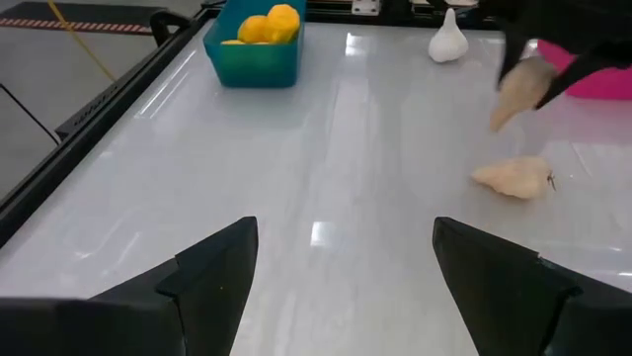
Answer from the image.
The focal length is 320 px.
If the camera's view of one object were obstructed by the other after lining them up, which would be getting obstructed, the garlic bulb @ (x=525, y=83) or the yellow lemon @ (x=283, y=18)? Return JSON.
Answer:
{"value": "the yellow lemon"}
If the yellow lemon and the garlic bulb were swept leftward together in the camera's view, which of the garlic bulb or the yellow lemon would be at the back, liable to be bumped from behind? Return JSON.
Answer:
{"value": "the garlic bulb"}
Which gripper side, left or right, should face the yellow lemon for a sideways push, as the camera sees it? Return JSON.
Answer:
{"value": "left"}
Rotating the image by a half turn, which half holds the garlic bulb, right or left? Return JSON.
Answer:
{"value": "left"}
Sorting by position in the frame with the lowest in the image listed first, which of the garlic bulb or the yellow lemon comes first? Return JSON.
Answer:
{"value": "the garlic bulb"}
